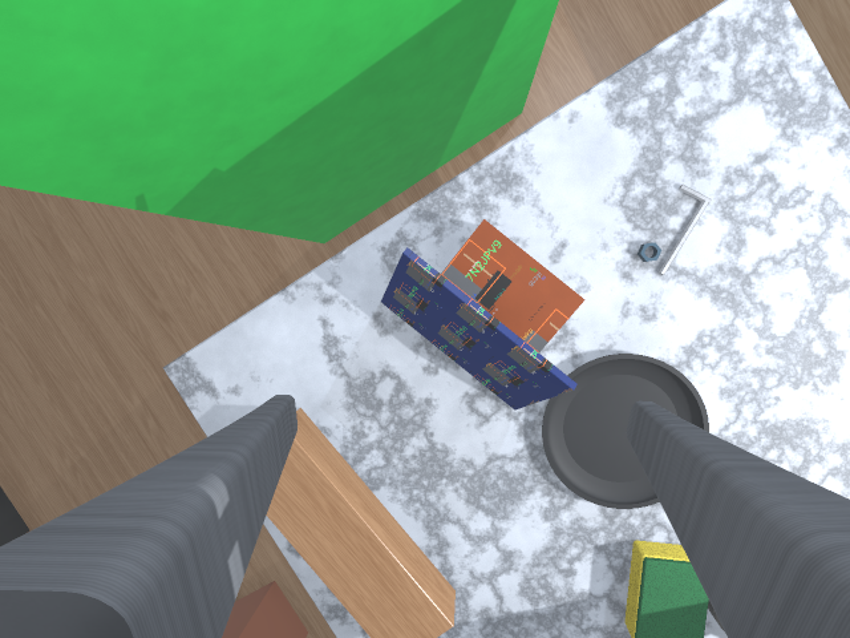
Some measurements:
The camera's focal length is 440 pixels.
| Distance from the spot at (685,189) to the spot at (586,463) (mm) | 269 mm |
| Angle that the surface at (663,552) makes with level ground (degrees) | 89 deg |
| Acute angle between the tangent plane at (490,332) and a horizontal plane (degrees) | 55 deg |
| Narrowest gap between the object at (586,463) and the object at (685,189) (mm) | 75 mm |
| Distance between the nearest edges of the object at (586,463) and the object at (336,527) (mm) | 161 mm |
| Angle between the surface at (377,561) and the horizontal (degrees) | 0 deg |
